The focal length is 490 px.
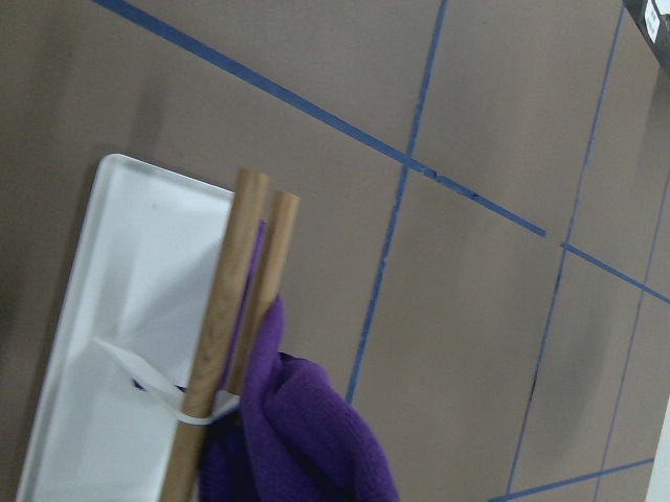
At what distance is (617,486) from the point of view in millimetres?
1097

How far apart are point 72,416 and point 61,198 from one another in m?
0.142

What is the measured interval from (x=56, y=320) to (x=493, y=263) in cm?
50.1

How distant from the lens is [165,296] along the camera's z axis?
0.347 metres

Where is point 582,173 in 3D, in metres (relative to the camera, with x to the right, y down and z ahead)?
(0.387, -0.127, 0.763)

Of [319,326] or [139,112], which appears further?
[319,326]

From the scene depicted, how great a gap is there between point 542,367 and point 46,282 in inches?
27.75

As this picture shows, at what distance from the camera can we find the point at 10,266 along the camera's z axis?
28.5 cm

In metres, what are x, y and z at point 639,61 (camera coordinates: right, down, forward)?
(0.535, -0.340, 0.853)

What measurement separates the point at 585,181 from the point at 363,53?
506 millimetres

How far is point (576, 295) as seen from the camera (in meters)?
0.811

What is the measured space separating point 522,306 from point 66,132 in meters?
0.608

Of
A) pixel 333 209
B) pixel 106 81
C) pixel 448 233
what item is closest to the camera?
pixel 106 81

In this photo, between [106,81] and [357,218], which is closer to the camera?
[106,81]

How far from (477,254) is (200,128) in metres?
0.385

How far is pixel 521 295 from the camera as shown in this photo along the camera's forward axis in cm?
69.2

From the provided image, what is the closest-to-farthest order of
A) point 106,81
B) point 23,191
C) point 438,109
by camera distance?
point 23,191 → point 106,81 → point 438,109

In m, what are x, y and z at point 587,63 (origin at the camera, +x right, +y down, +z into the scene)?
(0.376, -0.285, 0.724)

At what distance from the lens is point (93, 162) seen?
12.08 inches

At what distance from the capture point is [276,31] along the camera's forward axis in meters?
0.379

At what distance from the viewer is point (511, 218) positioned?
64.5 centimetres

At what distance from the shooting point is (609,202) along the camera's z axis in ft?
2.786

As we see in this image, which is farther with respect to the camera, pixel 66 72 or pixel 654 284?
pixel 654 284
